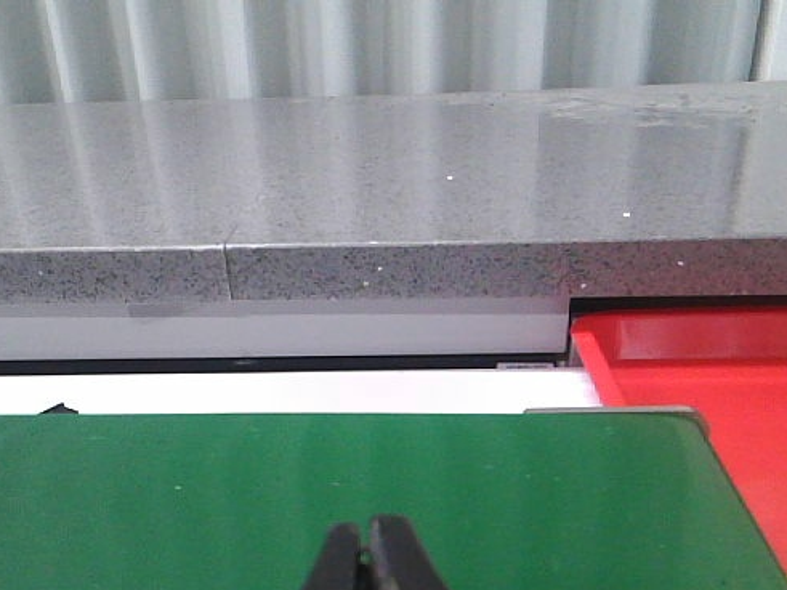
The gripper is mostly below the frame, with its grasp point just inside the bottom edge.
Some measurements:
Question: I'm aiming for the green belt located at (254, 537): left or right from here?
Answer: left

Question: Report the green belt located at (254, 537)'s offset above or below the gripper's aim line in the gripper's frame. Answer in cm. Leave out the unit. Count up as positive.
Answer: -8.9

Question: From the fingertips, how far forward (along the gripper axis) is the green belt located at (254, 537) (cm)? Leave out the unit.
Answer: 15.1

